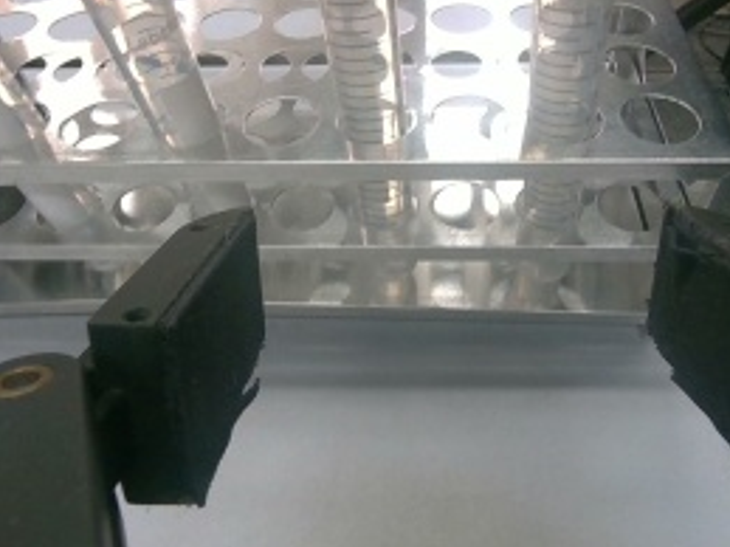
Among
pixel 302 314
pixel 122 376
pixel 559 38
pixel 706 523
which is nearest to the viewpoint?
pixel 122 376

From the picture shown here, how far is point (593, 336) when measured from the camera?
0.635ft

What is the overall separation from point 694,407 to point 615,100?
3.71 inches

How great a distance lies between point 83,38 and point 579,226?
0.15 meters

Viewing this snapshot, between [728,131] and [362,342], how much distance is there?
0.12 metres

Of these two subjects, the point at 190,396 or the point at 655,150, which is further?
the point at 655,150

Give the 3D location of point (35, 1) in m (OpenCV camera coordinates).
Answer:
(-0.106, -0.088, 0.203)

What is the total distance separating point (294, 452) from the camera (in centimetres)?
18.0

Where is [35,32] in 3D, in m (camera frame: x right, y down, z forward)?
(-0.099, -0.073, 0.189)

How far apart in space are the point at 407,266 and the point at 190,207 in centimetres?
6.8

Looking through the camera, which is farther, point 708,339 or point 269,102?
point 269,102

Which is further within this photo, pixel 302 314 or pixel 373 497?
pixel 302 314

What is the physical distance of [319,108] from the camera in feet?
0.51

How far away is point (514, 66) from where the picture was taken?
0.16 metres

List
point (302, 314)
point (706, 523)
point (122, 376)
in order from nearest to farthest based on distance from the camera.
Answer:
1. point (122, 376)
2. point (706, 523)
3. point (302, 314)

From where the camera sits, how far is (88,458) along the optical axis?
59 millimetres

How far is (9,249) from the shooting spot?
7.17 inches

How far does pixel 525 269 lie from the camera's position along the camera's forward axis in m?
0.19

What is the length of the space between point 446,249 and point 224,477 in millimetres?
89

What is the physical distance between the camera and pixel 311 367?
7.72 inches

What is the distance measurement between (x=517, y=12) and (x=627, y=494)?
142mm

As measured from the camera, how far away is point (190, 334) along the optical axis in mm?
77

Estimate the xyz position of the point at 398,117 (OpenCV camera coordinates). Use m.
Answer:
(0.008, -0.038, 0.146)
